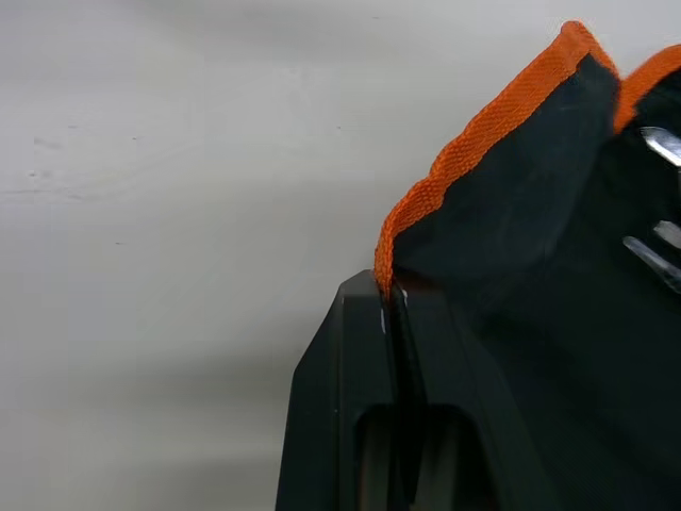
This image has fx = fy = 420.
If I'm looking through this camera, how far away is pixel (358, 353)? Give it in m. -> About 0.063 m.
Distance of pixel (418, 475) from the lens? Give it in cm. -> About 6.3 cm.
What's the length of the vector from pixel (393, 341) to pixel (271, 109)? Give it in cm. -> About 11.7 cm.
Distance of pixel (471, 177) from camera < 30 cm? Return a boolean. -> True
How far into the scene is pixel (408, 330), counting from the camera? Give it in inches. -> About 2.6 in.
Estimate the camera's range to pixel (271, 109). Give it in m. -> About 0.159 m.
